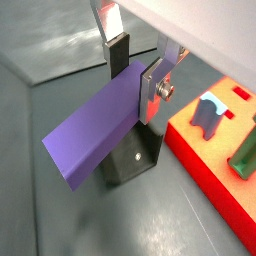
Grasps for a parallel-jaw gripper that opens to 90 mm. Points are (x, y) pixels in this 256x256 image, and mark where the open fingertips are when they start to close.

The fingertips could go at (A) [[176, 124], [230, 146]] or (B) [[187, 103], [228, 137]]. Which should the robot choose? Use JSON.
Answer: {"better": "B", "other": "slips"}

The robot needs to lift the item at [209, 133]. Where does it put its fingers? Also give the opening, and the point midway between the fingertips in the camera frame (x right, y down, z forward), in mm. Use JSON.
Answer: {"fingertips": [[194, 106], [221, 132]], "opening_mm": 58, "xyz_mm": [146, -12, 276]}

